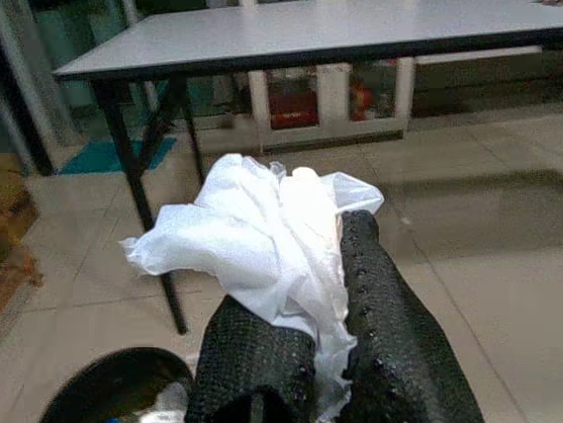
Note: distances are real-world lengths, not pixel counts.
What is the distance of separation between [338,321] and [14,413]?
113.5 cm

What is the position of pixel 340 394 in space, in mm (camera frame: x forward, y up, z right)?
(63, -27, 9)

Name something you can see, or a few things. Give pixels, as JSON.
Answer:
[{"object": "crumpled white tissue", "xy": [258, 226]}]

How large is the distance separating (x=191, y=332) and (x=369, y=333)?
3.498 ft

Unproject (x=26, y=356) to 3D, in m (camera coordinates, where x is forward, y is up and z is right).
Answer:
(1.044, -0.364, -0.639)

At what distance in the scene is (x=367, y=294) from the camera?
0.208 feet

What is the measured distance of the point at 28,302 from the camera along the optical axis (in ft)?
3.94

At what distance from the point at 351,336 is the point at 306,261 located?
0.045 ft

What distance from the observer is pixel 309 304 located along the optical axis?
0.06 meters

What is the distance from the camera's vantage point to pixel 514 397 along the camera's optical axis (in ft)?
2.85

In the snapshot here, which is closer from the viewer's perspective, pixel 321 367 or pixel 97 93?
pixel 321 367

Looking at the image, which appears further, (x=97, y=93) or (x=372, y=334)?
(x=97, y=93)

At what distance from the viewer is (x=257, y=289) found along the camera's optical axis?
0.07 m

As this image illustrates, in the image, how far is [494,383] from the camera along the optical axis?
89.5 cm

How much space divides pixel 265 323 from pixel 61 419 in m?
0.80

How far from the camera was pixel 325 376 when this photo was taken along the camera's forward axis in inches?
2.39

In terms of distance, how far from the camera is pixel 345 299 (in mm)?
65
